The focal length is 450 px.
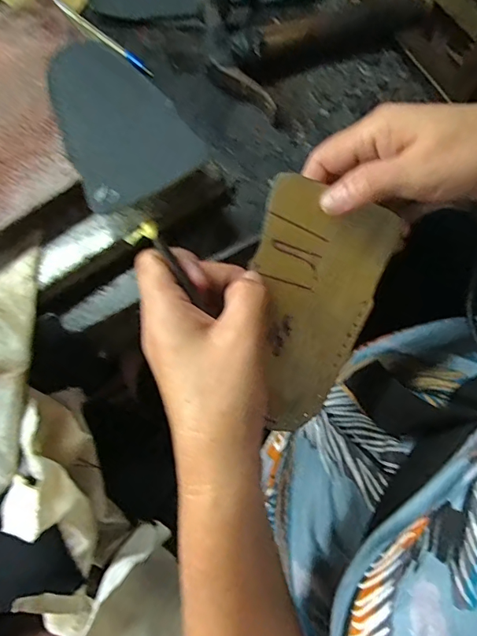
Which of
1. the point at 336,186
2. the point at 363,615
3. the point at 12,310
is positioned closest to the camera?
the point at 363,615

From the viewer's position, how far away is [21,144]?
0.316m

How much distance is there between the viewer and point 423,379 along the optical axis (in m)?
0.320

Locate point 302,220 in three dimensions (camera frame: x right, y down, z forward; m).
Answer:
(0.037, -0.056, 0.261)

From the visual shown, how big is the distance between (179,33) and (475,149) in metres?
0.289

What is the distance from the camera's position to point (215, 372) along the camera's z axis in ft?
0.699

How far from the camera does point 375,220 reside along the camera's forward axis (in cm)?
26.6

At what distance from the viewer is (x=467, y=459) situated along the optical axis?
0.247 meters

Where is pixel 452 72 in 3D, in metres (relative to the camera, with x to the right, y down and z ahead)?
(0.478, -0.548, 1.008)

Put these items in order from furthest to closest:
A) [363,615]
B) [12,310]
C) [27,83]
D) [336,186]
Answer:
[27,83]
[12,310]
[336,186]
[363,615]

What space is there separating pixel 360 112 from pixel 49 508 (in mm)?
361

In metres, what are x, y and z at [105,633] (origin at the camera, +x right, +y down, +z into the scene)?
(-0.106, 0.251, 0.360)

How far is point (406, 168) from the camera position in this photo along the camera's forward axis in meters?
0.232

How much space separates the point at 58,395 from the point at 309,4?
1.286ft

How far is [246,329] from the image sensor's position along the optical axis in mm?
220

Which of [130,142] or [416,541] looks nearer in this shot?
[416,541]

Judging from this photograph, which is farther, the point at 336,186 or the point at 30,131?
the point at 30,131

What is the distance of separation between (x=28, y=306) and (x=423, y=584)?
27.2 cm

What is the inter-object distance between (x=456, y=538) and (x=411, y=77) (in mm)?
337

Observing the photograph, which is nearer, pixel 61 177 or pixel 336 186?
pixel 336 186

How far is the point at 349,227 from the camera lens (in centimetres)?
26.6

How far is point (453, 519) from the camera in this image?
211 mm

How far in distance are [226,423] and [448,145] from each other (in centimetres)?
17.6
